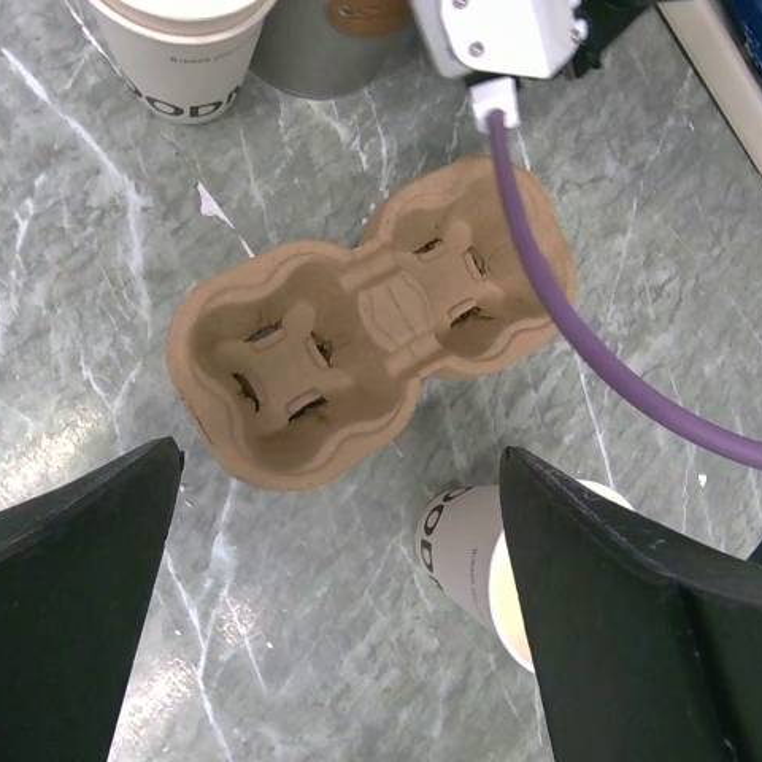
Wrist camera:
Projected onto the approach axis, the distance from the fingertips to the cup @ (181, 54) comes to 17.7 centimetres.
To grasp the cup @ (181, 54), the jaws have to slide left.
